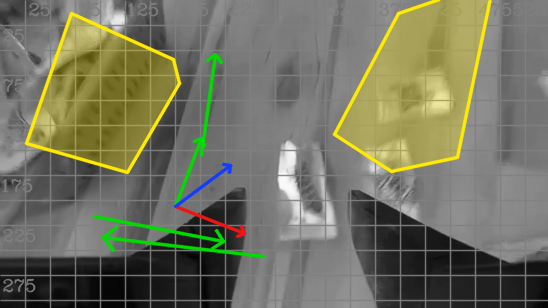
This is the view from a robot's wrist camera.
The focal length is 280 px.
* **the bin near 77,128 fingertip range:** 0.113 meters
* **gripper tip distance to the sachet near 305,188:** 0.066 meters
